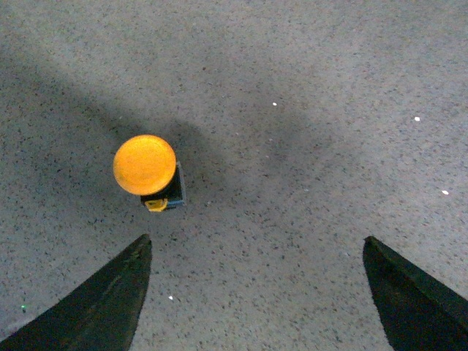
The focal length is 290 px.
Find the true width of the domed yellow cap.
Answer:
3.5 cm
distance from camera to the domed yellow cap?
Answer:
16.4 cm
